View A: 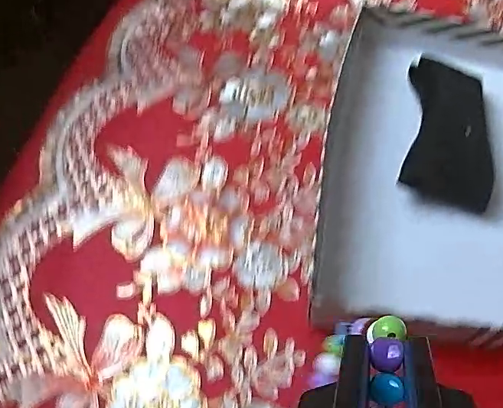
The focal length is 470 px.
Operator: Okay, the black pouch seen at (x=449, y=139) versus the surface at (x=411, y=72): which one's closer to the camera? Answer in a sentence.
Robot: The black pouch seen at (x=449, y=139) is closer to the camera.
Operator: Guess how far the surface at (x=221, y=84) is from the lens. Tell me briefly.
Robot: Somewhere near 33.1 centimeters.
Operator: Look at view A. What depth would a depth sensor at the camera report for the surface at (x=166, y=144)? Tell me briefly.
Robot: About 30.6 centimeters from the camera.
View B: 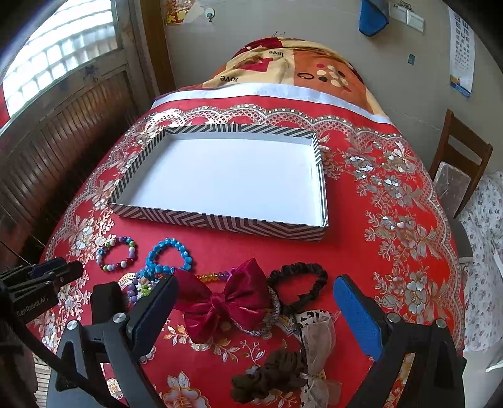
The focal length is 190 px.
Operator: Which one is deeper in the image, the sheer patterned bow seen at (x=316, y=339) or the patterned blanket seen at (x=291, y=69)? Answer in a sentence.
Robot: It's the patterned blanket.
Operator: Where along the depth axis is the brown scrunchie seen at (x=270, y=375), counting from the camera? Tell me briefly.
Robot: 13.4 centimeters, roughly.
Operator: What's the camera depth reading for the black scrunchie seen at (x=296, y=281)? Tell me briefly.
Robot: Around 21.7 centimeters.
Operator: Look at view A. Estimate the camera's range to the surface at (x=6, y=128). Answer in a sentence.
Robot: The camera is 45.1 centimeters from the surface at (x=6, y=128).
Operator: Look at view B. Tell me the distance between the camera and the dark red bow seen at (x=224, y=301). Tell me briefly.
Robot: Estimated at 17.4 centimeters.
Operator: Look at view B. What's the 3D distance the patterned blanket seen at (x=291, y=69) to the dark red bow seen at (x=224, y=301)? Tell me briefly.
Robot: Roughly 64.1 centimeters in a straight line.
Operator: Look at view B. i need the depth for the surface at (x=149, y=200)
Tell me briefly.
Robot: Approximately 29.6 centimeters.
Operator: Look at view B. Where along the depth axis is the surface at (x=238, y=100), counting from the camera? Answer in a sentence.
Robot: It's 41.9 centimeters away.
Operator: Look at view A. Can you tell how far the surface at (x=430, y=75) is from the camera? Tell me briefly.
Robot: 28.2 centimeters.
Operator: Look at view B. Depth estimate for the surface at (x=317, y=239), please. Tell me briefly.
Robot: Roughly 23.7 centimeters.
